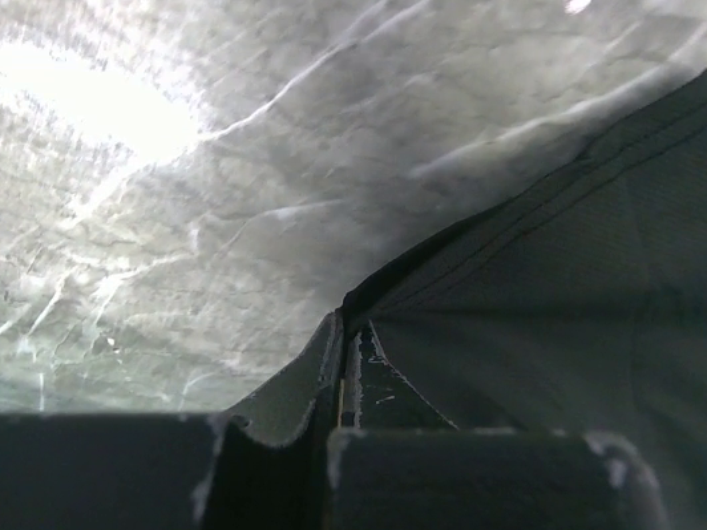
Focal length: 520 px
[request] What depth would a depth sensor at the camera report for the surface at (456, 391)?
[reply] Close to 22.2 centimetres.
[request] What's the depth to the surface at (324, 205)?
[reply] I'd say 16.3 centimetres.
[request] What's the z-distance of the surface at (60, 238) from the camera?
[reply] Estimated at 15.7 centimetres.
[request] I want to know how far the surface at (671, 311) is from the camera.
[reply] Depth: 21.1 centimetres.
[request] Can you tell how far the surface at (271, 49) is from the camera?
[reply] Roughly 13.8 centimetres.
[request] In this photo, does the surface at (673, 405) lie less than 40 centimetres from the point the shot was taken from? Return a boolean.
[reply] True
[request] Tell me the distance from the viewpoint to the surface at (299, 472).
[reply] 5.0 centimetres.
